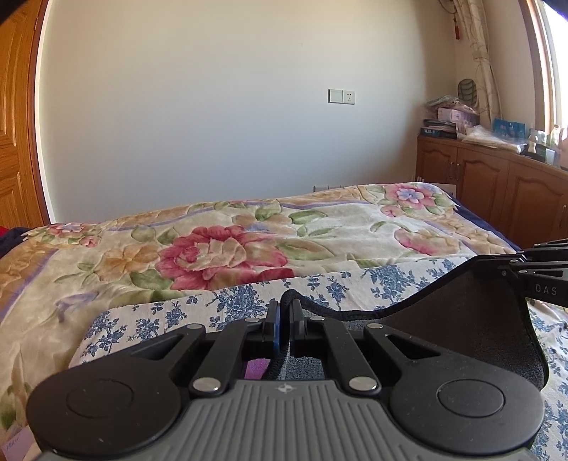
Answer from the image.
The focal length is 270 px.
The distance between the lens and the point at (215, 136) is 53 inches.
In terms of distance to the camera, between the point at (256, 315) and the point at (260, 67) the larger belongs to the point at (260, 67).
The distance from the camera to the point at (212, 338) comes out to 3 inches.
